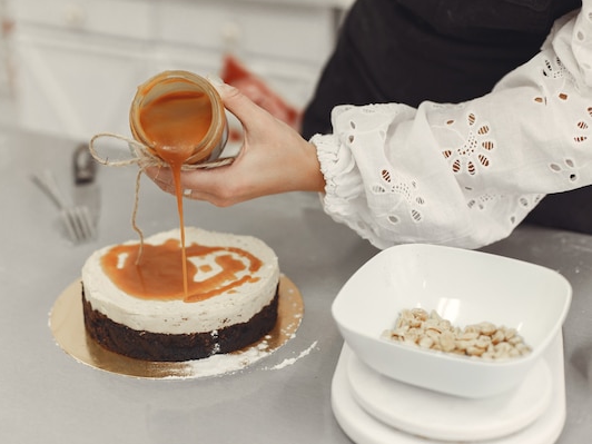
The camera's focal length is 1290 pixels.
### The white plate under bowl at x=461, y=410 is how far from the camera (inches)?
37.2 inches.

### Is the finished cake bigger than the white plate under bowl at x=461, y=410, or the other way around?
The finished cake.

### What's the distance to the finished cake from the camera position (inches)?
42.5 inches.

